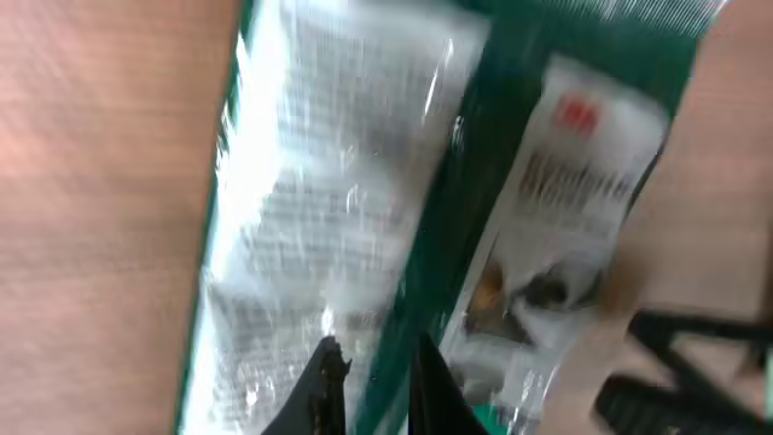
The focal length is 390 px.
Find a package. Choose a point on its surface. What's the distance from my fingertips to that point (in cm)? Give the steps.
Where the fingertips would meet: pixel (384, 357), depth ≈ 9.5 cm
Package: pixel (355, 68), depth ≈ 8.9 cm
Forward = object depth - fingertip depth = 8.9 - 9.5 = -0.6 cm
Right of the fingertips ≈ -0.6 cm
Down from the fingertips ≈ -6.8 cm
Distance = √(forward² + right² + down²) = √((-0.6)² + (-0.6)² + (-6.8)²) = 6.9 cm
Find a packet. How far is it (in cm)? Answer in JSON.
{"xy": [573, 96], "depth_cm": 10.2}
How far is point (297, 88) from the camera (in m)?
0.088
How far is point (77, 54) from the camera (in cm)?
7.9
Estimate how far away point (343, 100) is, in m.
0.091
